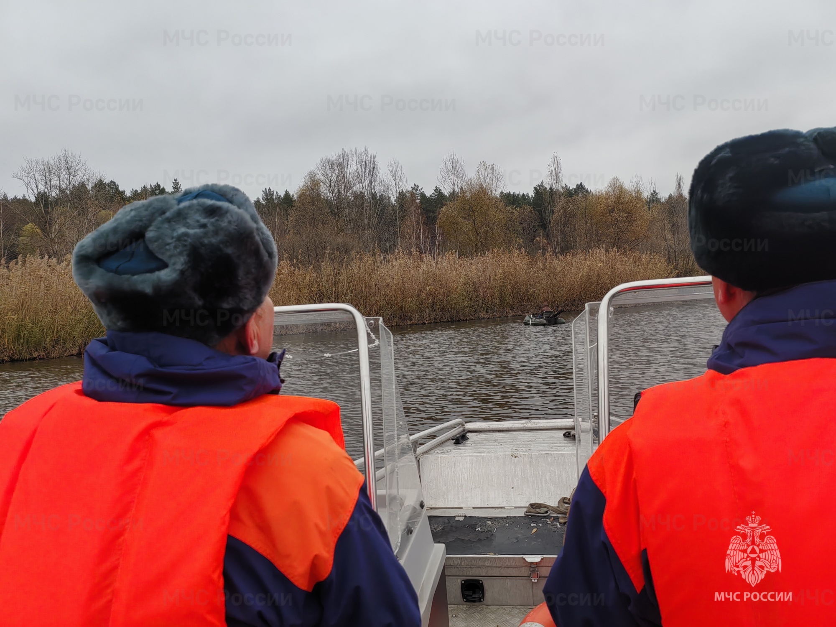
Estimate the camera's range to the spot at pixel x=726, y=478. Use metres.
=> 1.107
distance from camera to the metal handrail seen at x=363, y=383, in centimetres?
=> 198.6
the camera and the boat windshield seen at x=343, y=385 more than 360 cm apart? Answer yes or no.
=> no
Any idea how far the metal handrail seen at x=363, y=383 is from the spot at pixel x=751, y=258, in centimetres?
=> 102.5
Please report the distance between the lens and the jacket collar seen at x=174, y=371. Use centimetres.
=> 116.9
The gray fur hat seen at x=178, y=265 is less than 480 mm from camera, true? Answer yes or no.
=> no
